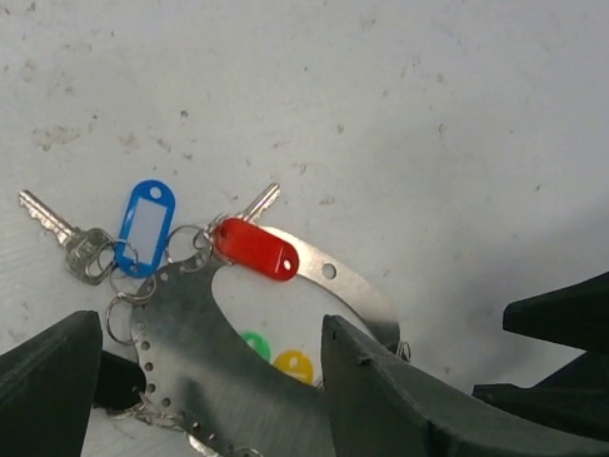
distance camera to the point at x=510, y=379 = 35.8 cm.
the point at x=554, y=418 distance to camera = 23.3 cm.
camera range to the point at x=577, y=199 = 42.1 cm.
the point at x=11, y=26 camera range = 23.8 cm.
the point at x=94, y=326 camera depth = 13.4 cm.
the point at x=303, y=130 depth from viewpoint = 31.0 cm.
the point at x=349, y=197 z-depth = 31.8 cm.
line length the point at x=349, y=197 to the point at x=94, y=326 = 20.5 cm.
